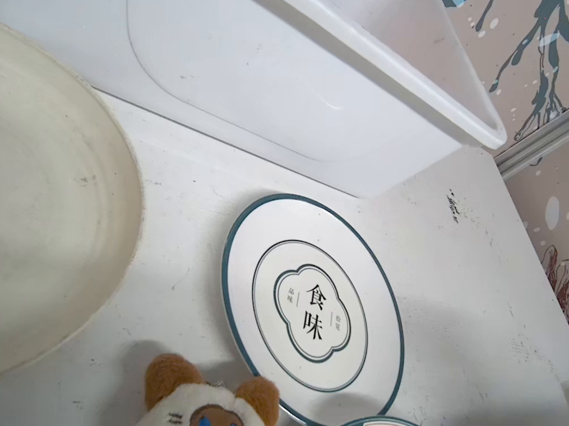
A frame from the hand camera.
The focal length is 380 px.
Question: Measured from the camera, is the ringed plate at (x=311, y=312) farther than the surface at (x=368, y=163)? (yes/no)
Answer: no

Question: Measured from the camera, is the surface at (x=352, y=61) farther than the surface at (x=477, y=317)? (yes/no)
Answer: no

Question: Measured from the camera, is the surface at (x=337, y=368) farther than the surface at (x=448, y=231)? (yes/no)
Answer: no

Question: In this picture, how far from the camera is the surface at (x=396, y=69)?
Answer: 0.254 m

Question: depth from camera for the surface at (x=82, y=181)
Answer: 0.237 m

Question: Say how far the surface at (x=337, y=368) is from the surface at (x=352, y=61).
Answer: 0.210 m

